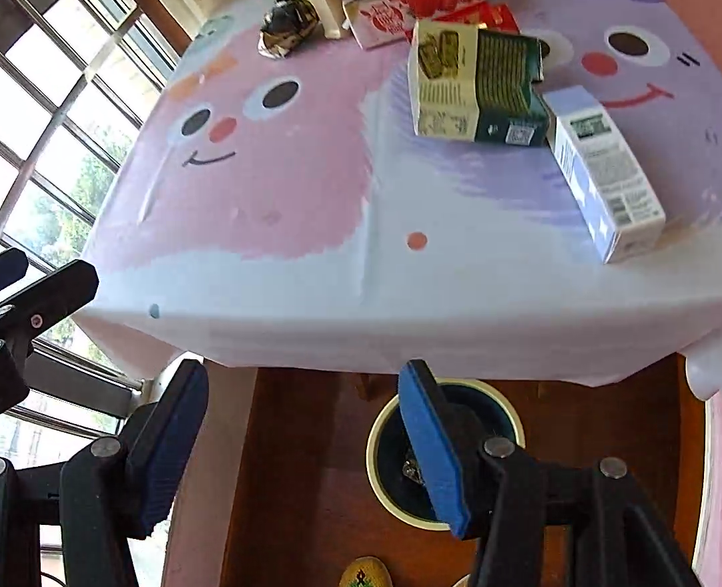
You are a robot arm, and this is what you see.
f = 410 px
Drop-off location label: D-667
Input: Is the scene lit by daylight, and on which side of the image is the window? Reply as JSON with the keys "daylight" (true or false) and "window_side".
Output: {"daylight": true, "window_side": "left"}
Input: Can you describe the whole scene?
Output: A table covered with a pastel cloth of smiling cartoon faces stands beside a barred window, with several packages and a crumpled wrapper on top. Below it, a round dark container with a cream rim sits on a reddish-brown floor. Black gripper parts with blue pads reach in from the lower part and left edge of the view.
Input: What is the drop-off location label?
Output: The drop-off location label is D-667.
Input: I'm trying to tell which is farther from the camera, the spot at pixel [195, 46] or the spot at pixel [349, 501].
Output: The spot at pixel [349, 501].
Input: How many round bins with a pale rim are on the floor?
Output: There is one round bin with a pale rim on the floor.
